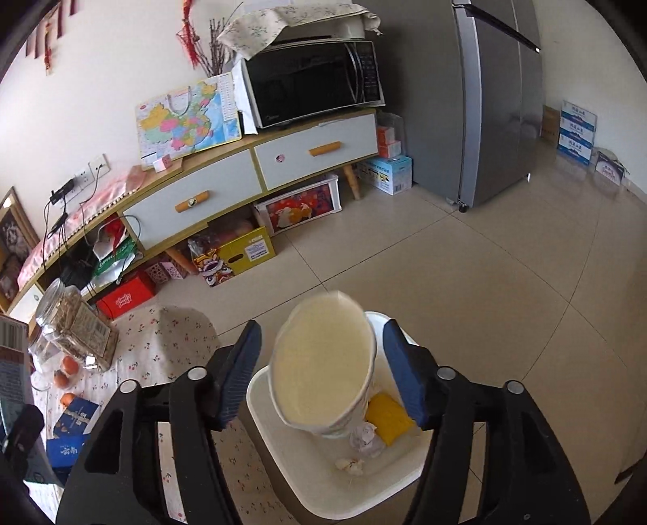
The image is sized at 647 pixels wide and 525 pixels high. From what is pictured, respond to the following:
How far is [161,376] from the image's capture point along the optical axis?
0.852ft

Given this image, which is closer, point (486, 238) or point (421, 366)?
point (421, 366)

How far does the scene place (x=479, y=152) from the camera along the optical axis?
675 millimetres

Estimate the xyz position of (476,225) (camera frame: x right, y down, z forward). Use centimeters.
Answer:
(58.9, -14.6, 82.2)

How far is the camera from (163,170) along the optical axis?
0.671 m

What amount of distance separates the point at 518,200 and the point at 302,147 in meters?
1.009

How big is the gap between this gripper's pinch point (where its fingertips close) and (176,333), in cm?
35.1

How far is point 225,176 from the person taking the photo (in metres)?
0.720

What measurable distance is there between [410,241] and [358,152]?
397mm

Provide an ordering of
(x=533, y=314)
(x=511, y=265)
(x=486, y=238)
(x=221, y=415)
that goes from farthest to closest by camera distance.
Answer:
1. (x=486, y=238)
2. (x=511, y=265)
3. (x=533, y=314)
4. (x=221, y=415)

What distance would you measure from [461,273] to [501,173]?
55.3 centimetres

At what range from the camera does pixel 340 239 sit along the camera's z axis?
901 millimetres

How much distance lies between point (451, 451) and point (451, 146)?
98.1cm

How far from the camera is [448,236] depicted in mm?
810

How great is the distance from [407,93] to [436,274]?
72.2 cm

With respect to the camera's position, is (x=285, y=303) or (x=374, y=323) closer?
(x=374, y=323)

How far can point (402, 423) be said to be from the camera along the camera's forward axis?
0.385 metres

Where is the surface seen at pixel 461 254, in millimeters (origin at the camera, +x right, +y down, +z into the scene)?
(459, -31, 739)

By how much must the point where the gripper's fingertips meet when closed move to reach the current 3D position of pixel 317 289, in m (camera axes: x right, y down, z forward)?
(-0.021, 0.041, 0.618)

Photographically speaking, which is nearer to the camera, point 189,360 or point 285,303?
point 189,360

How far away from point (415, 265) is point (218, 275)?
2.151ft

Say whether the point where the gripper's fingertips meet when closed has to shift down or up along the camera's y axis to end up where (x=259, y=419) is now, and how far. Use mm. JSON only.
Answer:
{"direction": "down", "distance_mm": 154}

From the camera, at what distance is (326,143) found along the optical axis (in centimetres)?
81.5

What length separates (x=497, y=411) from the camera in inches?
2.23

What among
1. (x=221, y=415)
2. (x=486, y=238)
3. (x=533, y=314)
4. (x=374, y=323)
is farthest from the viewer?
(x=486, y=238)

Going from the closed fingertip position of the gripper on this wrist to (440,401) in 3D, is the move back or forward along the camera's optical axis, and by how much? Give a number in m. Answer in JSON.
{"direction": "back", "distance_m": 0.064}

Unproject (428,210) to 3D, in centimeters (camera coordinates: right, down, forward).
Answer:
(42.7, -21.9, 94.0)
